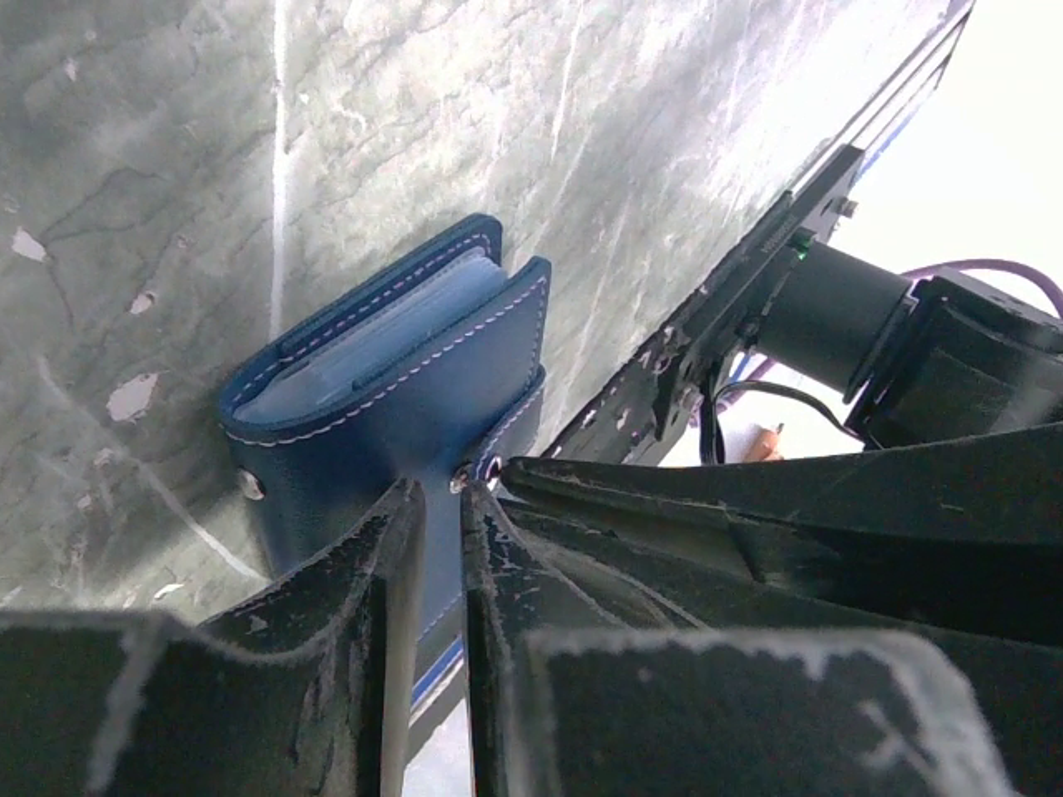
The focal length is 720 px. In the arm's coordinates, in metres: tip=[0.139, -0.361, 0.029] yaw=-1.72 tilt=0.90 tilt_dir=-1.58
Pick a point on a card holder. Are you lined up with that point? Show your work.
Card holder: pixel (429, 419)
Going straight down, the gripper lands at: (358, 432)
Error right in the image ≈ 0.002 m
Error up in the image ≈ 0.015 m
Image right, in the arm's axes = (cos(yaw), sin(yaw)) = (cos(-1.72), sin(-1.72)) = (-0.149, -0.989)
Image up, in the arm's axes = (-sin(yaw), cos(yaw)) = (0.989, -0.149)
Move = error right × image right + error up × image up = 0.002 × (-0.149, -0.989) + 0.015 × (0.989, -0.149) = (0.015, -0.004) m
New position = tip + move = (0.139, -0.361) + (0.015, -0.004) = (0.154, -0.365) m
Distance to move = √(0.015² + (-0.004)²) = 0.016 m
Lined up (within 0.02 m)? 0.016 < 0.02, so yes
